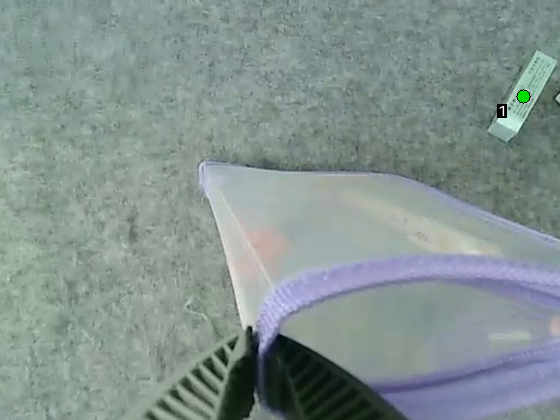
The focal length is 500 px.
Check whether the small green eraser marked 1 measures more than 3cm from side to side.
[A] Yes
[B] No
B
